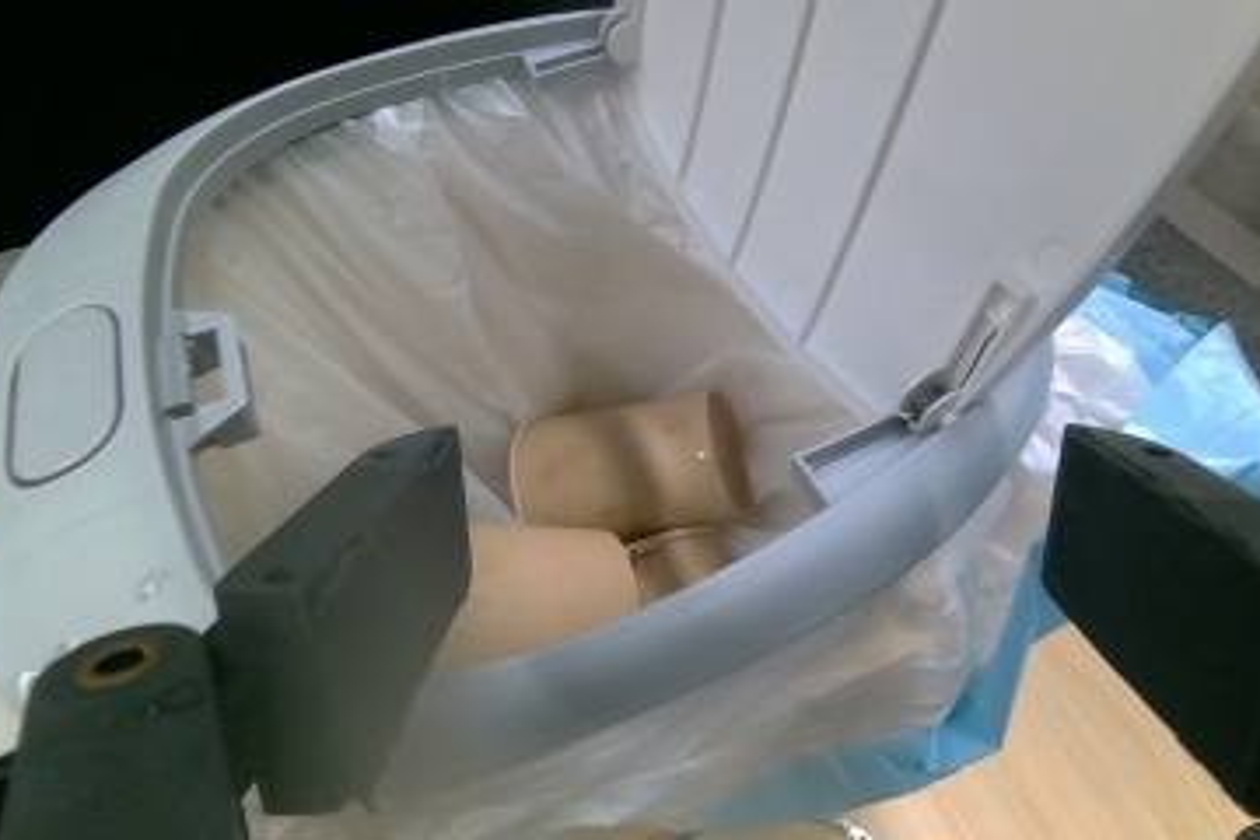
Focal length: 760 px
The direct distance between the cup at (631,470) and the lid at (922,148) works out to 19cm.
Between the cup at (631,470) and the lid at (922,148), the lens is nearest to the lid.
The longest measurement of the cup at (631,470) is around 9cm.
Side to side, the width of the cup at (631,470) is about 5cm.
